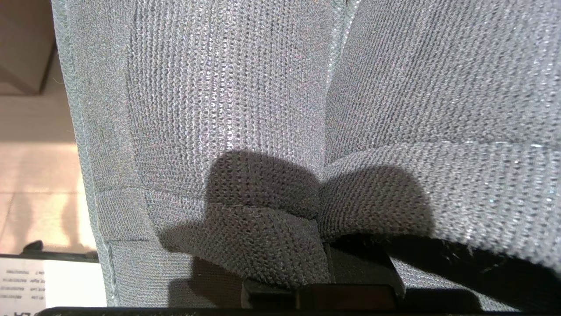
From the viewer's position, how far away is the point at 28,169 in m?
0.651

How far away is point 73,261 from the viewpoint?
37.1cm

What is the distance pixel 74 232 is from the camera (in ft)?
2.001

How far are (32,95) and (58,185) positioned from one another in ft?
0.847

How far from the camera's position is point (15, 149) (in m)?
0.663

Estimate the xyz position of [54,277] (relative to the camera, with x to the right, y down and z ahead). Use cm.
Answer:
(-29.8, 15.7, 36.6)

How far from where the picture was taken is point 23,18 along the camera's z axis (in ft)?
2.120

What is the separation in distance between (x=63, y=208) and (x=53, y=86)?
0.321 meters

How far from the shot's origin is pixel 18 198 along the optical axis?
2.066ft

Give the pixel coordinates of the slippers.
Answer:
(271, 110)

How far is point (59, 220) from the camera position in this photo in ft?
2.025

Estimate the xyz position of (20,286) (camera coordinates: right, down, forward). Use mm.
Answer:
(-335, 165, 360)

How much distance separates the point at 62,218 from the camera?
619 mm
